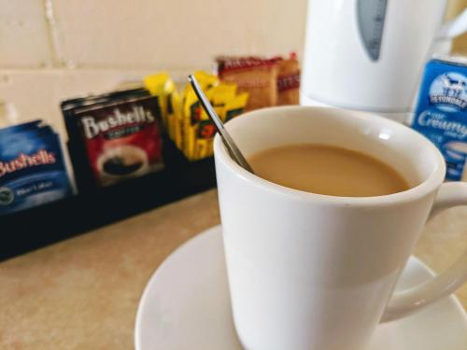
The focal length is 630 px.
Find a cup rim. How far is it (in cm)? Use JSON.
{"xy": [330, 199], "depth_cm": 21.5}
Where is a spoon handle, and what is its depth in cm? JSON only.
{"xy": [219, 126], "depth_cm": 25.5}
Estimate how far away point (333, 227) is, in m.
0.22
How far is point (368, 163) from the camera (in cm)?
28.6
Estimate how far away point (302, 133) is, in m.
0.29
